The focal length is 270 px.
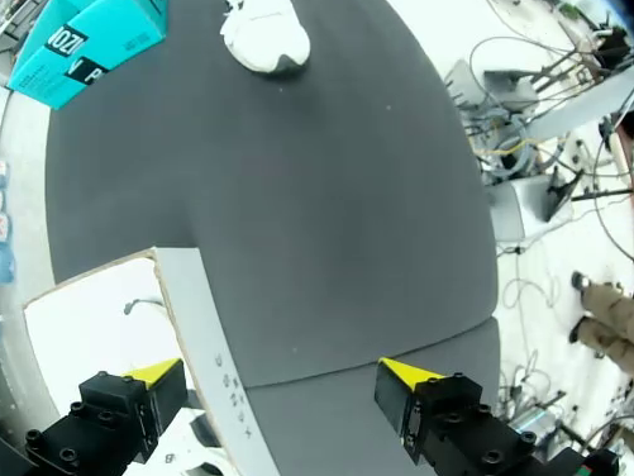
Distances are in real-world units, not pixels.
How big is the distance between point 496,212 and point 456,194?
81.5cm

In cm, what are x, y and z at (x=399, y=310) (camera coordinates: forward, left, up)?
(31.0, -10.3, -8.7)

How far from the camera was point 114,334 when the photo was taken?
28.3cm

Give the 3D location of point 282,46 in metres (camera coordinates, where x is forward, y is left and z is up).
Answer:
(0.262, 0.032, 0.235)

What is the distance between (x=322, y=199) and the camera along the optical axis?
1.024 feet

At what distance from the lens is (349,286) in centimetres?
30.9

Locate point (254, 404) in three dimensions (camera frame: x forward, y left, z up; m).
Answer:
(0.297, 0.077, -0.220)

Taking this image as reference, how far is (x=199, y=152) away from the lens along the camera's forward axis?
12.19 inches

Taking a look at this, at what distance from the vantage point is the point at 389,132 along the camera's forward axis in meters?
0.320

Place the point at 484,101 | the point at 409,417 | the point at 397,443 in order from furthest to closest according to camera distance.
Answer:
the point at 484,101 > the point at 397,443 > the point at 409,417

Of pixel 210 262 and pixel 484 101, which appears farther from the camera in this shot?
pixel 484 101

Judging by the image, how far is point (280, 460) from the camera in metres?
0.294

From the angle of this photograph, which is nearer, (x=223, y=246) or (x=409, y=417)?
(x=409, y=417)

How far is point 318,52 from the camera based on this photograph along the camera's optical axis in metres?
0.323

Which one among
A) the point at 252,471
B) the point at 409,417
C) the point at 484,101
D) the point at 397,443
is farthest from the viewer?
the point at 484,101

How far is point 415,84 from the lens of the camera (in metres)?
0.326

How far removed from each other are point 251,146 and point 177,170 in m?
0.102

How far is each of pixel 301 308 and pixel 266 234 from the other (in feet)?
0.314

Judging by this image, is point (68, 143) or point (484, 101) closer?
point (68, 143)

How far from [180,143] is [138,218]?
117 millimetres

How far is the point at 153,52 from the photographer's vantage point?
31.6 cm

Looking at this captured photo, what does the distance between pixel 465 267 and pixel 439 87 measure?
0.263 metres

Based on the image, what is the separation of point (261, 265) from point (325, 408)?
0.681ft
